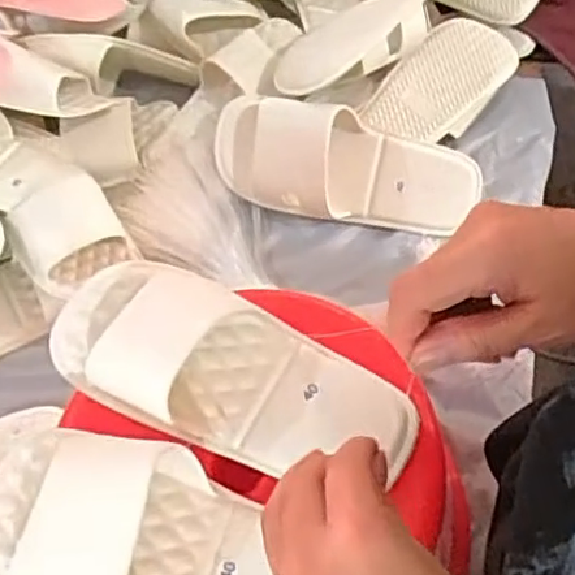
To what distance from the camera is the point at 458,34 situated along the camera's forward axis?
866 millimetres

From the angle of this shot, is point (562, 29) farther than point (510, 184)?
Yes

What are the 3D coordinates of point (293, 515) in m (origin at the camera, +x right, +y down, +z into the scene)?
(0.004, 0.094, 0.336)

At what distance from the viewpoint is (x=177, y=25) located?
974 mm

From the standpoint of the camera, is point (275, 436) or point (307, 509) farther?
point (275, 436)

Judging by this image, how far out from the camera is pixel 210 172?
2.910 ft

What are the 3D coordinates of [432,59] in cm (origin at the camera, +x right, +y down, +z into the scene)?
(16.0, -25.1, 85.3)

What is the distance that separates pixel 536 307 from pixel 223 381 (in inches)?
9.41

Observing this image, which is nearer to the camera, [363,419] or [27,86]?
[363,419]

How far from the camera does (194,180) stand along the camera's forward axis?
88.0cm

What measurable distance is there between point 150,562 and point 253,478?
0.238ft

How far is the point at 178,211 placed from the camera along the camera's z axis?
0.852 meters

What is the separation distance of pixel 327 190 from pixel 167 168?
18.3 centimetres

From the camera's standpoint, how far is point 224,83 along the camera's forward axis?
0.882 meters

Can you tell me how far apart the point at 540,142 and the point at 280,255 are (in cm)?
32.2

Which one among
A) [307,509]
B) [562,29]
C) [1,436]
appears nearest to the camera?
[307,509]

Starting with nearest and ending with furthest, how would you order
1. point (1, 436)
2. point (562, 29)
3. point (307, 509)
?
point (307, 509)
point (1, 436)
point (562, 29)

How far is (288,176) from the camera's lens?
2.751 ft

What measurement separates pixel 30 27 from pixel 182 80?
18.2cm

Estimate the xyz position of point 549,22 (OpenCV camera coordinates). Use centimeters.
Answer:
(31.8, -32.1, 92.3)

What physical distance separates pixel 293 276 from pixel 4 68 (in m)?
0.352

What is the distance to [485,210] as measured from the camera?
0.338m

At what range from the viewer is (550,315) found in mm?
330
